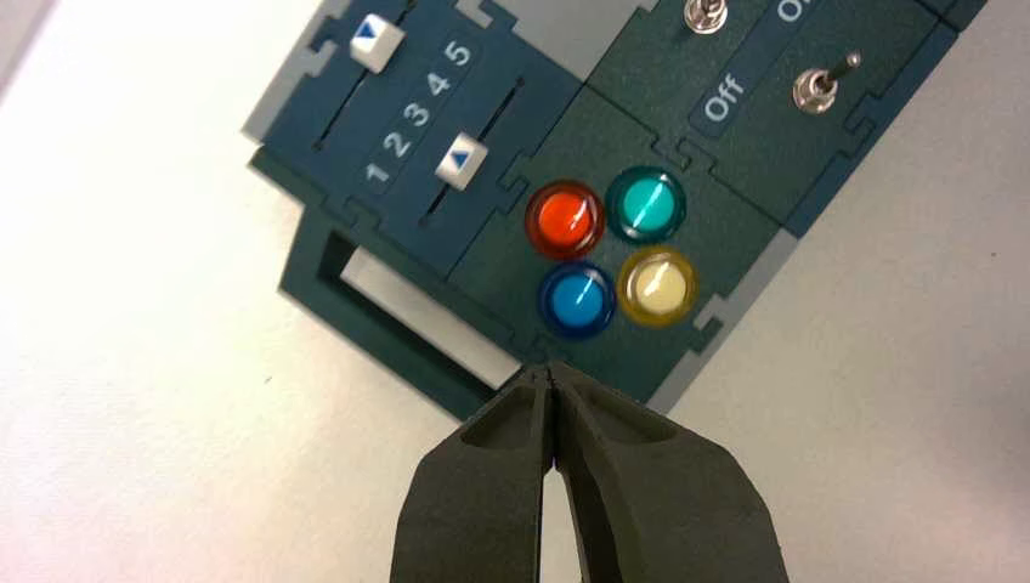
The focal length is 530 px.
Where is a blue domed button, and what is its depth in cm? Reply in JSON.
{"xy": [577, 298], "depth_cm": 21.4}
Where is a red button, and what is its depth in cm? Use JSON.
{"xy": [562, 213], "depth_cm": 21.1}
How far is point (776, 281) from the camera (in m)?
0.301
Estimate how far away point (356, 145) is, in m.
0.223
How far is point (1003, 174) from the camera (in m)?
0.289
